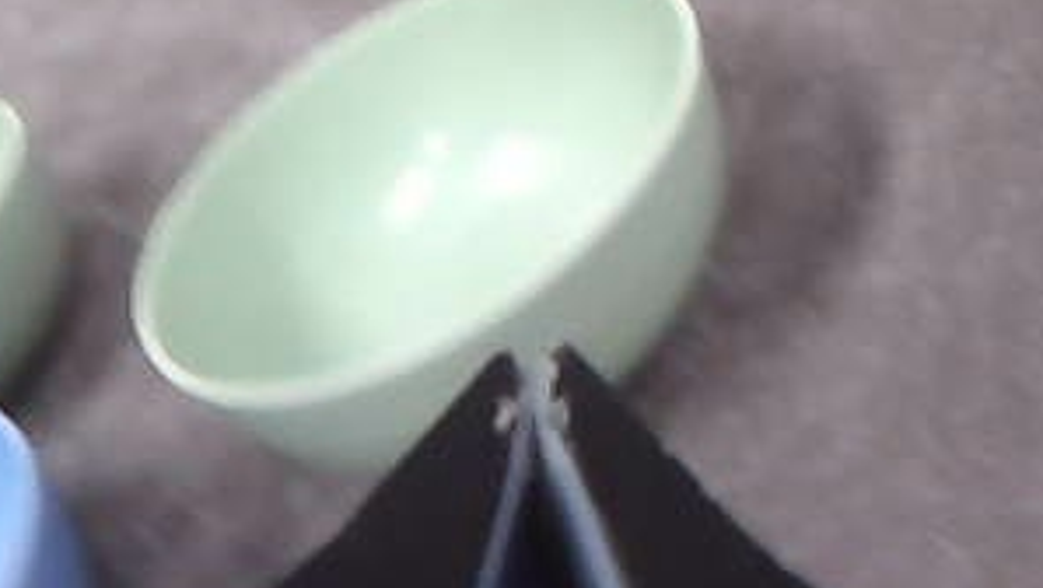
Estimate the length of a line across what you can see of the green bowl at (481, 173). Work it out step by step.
Real span ≈ 13.2 cm
Edge pixels: (139, 326), (715, 109)
Span in the image = √((715 − 139)² + (326 − 109)²) = 616 px
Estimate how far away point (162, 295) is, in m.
0.35
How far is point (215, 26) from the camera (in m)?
0.60
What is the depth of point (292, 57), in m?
0.54
